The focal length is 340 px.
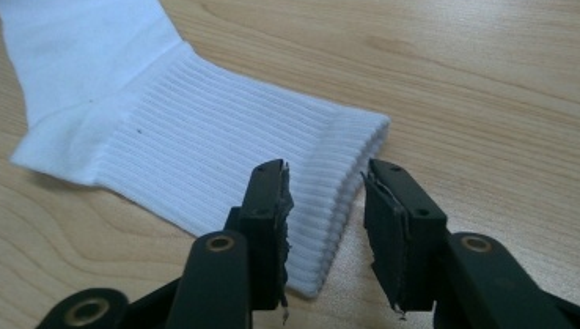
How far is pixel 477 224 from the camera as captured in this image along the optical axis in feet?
0.39

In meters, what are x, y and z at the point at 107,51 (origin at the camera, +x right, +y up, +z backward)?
(-0.095, 0.059, -0.179)

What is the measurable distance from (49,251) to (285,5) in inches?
6.10

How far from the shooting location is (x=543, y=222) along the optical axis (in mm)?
118

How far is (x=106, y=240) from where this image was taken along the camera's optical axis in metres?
0.14

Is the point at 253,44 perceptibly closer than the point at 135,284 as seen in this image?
No

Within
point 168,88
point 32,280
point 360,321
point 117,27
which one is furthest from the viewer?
point 117,27

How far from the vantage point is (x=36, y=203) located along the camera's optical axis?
5.78 inches

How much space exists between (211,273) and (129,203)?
9.5cm

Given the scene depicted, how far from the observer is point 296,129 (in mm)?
143

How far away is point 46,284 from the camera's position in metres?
0.13

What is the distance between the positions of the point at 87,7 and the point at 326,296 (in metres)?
0.20

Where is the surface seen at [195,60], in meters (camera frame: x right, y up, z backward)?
(-0.046, 0.051, -0.168)

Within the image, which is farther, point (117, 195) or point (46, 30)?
point (46, 30)

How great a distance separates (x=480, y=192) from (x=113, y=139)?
15.5 centimetres

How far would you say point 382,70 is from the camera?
15.3 cm

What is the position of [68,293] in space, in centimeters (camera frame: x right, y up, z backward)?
(-8.3, -4.9, -12.9)

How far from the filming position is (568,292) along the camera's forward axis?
0.11 m

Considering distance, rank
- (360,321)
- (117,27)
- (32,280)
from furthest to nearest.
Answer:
(117,27)
(32,280)
(360,321)

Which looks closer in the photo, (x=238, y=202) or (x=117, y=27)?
(x=238, y=202)

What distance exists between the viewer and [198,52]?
17.1 centimetres

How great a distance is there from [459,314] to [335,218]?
2.36 inches

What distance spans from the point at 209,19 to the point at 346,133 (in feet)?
0.33
